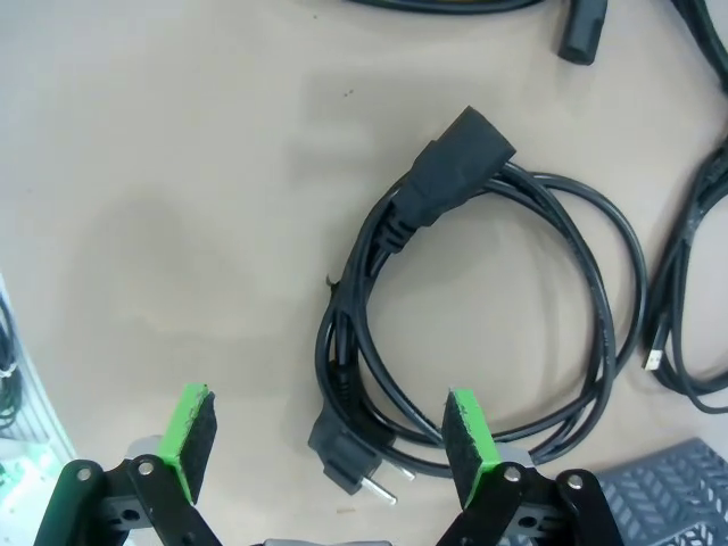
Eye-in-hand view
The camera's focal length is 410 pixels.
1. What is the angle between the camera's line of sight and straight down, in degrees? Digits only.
17
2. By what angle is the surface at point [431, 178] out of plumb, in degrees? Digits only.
59
